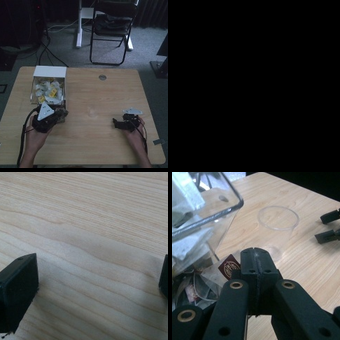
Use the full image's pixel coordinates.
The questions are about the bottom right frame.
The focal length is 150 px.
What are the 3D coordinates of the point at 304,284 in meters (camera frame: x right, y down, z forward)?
(0.088, 0.052, 0.291)

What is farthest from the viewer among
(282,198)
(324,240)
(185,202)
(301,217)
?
(282,198)

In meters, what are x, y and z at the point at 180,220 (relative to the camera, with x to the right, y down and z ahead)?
(-0.063, -0.030, 0.120)

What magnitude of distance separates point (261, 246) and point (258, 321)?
0.450 feet

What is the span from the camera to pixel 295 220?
0.275 m

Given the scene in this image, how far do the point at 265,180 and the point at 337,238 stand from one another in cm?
38.8

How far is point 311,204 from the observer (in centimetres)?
48.6

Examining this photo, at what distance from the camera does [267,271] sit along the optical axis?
86 mm

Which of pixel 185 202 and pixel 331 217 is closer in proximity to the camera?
pixel 185 202

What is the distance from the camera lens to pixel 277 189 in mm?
545

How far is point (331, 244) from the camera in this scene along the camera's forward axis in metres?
0.371

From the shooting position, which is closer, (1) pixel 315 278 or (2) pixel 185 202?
(2) pixel 185 202

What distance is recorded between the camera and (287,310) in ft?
0.204

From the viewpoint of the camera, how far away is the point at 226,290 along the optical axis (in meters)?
0.070

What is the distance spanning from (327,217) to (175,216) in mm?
386

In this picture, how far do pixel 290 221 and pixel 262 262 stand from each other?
0.699 ft

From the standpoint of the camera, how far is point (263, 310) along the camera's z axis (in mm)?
87
